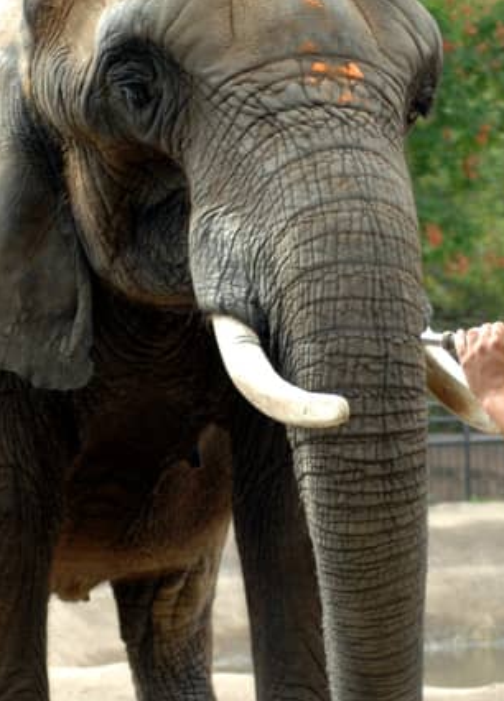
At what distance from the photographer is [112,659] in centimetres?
3139

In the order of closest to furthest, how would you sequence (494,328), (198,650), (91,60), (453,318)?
1. (494,328)
2. (91,60)
3. (198,650)
4. (453,318)

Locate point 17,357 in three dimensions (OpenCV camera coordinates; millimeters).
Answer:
(-577, 18, 13009)

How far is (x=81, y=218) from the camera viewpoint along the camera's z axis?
12880 millimetres

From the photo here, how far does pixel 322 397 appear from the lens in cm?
1044

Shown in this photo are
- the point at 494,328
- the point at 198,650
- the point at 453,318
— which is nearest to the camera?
the point at 494,328

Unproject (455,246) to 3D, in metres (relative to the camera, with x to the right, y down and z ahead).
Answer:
(2.00, -1.03, 52.12)

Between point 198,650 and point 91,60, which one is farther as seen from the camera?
point 198,650

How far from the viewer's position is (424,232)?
48.3 meters

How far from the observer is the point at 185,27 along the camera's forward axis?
38.9 ft

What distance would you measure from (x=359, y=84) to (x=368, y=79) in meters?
0.04

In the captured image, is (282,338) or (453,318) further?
(453,318)

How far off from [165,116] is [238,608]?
22.1 metres

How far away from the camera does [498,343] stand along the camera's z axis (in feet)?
34.4

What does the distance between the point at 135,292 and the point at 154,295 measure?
0.38ft

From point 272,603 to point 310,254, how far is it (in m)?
2.50

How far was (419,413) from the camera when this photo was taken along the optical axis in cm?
1102

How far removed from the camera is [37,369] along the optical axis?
13.0 m

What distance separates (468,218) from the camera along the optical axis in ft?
179

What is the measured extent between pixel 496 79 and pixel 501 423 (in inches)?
1403

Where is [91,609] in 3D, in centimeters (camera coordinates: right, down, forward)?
(-97, 157, 3201)

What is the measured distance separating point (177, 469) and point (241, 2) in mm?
3285

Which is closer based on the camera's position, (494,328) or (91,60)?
(494,328)
